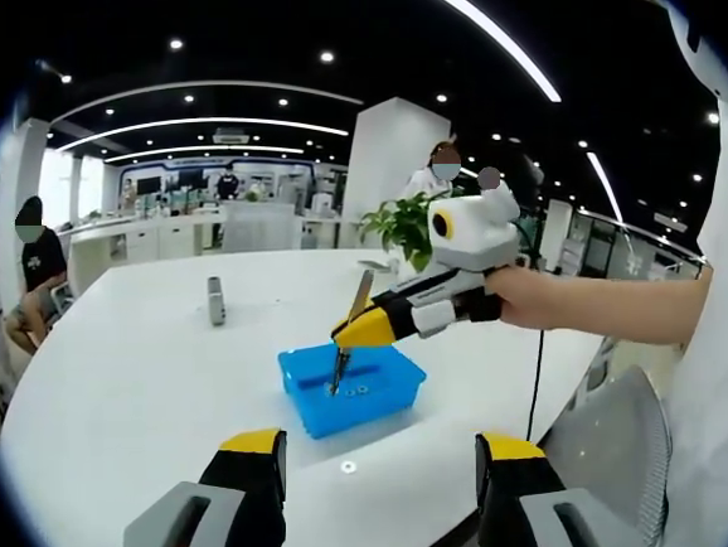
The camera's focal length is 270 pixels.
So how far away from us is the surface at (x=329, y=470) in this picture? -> The depth is 218mm.
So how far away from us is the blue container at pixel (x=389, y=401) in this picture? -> The depth is 300mm.
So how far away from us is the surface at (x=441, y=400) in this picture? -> The depth is 347mm.
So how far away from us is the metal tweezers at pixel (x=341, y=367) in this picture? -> The depth is 222mm.
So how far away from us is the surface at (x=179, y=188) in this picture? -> The depth is 4111mm.
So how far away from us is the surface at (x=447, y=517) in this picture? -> The depth is 164mm.
